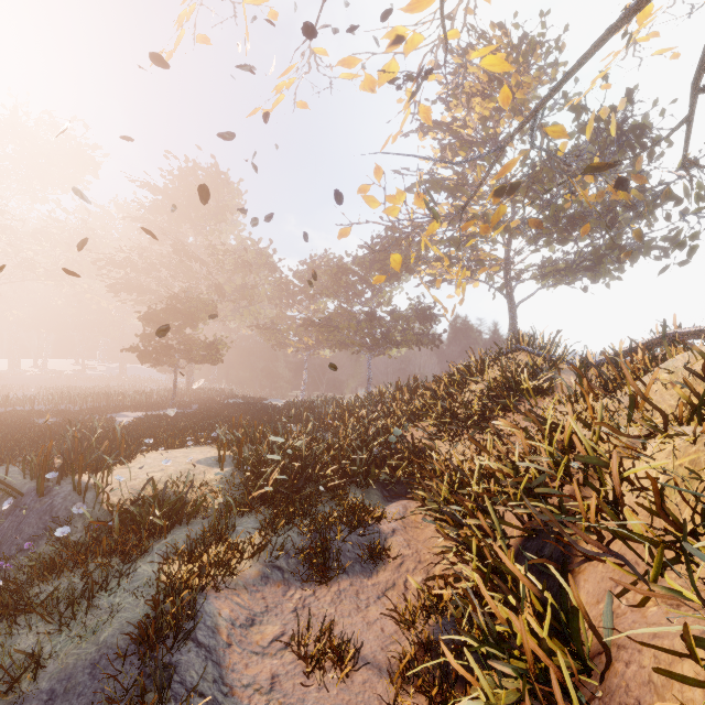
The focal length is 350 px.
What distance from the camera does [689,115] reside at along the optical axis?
1091 centimetres

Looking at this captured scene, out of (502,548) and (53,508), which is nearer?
(502,548)

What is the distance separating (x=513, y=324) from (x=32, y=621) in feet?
113

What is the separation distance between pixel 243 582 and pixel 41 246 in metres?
53.9

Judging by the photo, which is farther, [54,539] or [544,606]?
[54,539]

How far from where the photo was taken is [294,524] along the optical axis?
7.78 metres

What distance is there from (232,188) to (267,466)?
39518 millimetres

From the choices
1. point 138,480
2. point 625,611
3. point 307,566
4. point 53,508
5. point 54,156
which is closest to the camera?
point 625,611

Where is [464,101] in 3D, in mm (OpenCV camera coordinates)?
(9610, -21539, 30297)

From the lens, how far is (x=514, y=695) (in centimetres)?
344

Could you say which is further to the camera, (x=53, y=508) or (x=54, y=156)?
(x=54, y=156)

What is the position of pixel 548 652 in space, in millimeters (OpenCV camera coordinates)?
(1753, 2691, 3160)

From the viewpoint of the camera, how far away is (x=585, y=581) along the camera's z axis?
4.30 meters

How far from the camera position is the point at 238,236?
47.0m

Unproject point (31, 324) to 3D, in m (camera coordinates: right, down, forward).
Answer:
(-62.29, -5.45, 68.38)

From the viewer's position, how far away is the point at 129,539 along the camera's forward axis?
23.3 ft

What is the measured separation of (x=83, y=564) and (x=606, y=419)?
9.61 m

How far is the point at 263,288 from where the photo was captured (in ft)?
147

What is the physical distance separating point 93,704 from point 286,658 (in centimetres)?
240

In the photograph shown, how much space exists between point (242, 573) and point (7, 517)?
6.03 m

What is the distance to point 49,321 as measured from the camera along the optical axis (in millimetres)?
64812

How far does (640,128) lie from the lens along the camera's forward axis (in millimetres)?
21797

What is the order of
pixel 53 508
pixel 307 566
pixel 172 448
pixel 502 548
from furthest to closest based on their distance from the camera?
1. pixel 172 448
2. pixel 53 508
3. pixel 307 566
4. pixel 502 548
